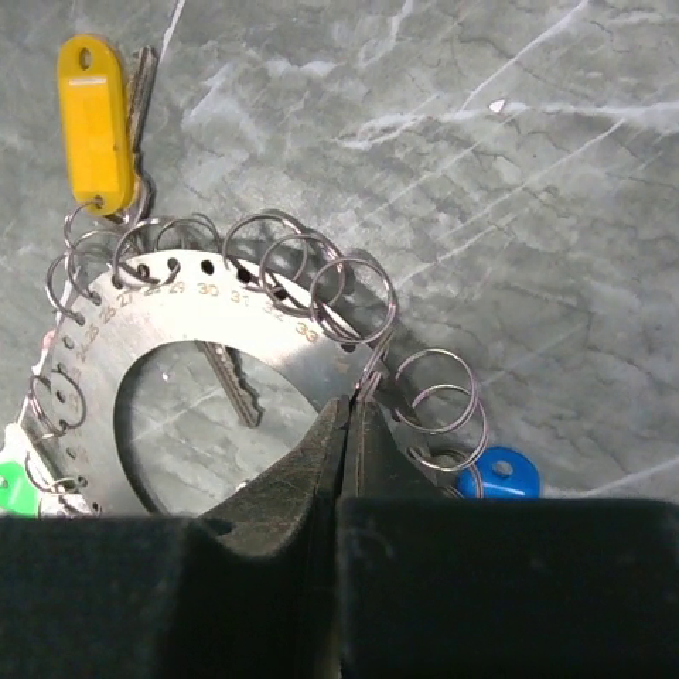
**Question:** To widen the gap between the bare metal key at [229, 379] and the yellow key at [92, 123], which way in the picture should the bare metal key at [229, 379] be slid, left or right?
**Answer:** Right.

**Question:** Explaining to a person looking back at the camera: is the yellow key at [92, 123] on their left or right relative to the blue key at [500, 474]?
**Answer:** Right.

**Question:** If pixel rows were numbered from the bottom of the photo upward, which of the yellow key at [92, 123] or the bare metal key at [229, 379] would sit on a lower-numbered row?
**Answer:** The bare metal key.

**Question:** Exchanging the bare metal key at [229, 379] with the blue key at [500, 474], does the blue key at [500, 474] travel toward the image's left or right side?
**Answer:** Left.

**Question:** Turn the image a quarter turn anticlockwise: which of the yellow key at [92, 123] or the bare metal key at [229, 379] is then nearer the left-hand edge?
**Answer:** The yellow key.

